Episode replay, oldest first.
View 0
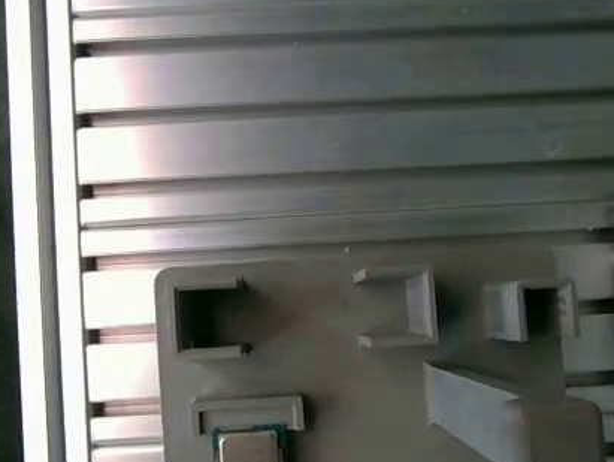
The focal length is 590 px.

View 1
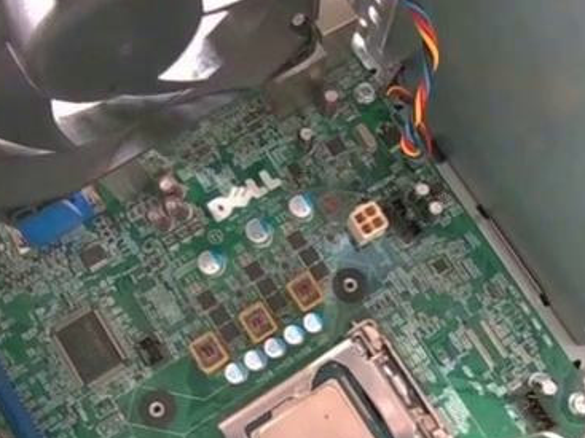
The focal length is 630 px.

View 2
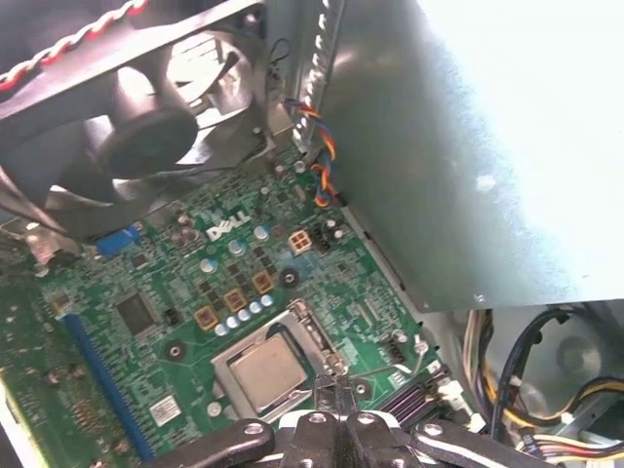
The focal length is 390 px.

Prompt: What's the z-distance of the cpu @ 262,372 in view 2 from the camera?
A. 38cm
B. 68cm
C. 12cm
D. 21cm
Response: D

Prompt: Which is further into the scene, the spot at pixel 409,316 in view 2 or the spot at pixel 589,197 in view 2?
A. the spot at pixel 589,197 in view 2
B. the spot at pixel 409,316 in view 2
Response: B

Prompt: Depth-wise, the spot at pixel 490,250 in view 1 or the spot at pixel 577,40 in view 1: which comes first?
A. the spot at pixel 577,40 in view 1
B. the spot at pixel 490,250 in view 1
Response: A

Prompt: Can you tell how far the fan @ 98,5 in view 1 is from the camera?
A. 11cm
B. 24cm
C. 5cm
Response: A

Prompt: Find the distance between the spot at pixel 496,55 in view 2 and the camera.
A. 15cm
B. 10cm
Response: B

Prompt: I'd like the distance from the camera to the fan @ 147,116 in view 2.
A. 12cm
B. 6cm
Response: A

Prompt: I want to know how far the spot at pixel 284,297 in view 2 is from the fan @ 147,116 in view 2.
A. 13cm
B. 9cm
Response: A

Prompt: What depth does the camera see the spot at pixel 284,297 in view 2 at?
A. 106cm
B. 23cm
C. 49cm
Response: B

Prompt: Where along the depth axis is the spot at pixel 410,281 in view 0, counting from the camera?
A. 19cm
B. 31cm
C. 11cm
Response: B

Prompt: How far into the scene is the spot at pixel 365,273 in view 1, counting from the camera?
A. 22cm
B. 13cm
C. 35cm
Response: A

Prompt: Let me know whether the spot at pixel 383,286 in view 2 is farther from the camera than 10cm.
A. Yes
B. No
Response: A

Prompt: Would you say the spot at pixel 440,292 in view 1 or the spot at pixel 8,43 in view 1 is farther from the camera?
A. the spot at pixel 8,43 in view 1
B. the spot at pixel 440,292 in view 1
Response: B

